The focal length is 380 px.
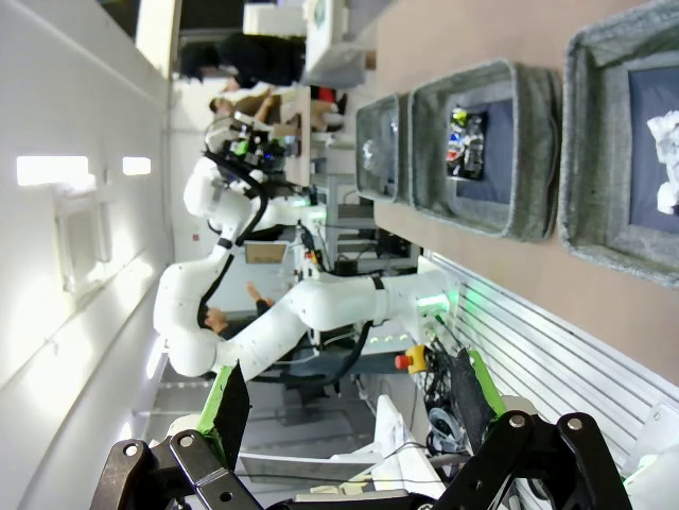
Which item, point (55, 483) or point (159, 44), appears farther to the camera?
point (159, 44)

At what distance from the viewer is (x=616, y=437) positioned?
44.3 cm

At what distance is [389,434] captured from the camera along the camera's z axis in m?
1.109

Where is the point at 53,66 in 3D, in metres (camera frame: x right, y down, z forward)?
(-1.926, -1.346, 1.881)

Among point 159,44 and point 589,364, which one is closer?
point 589,364

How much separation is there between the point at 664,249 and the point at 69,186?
118.03 inches

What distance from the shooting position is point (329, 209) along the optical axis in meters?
2.460

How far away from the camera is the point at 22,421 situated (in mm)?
1390

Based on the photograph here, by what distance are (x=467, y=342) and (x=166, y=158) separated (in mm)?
4700

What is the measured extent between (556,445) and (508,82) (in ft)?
1.717

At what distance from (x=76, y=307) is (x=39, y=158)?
103.5 cm

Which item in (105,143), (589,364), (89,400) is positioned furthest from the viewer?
(105,143)

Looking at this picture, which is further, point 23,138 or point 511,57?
point 23,138

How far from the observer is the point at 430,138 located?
658 millimetres

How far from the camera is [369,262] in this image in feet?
8.600

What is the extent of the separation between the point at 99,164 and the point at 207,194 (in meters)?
2.528

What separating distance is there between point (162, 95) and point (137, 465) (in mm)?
5349

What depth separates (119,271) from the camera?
305.2 cm

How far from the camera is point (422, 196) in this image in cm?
67.5

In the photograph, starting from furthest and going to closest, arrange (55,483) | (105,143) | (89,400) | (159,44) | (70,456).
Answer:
1. (159,44)
2. (105,143)
3. (89,400)
4. (70,456)
5. (55,483)

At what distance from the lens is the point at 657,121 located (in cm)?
23.4

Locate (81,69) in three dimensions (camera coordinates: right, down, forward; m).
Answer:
(-1.993, -1.519, 2.288)

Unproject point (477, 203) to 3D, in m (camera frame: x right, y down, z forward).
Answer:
(0.228, -0.099, 0.596)
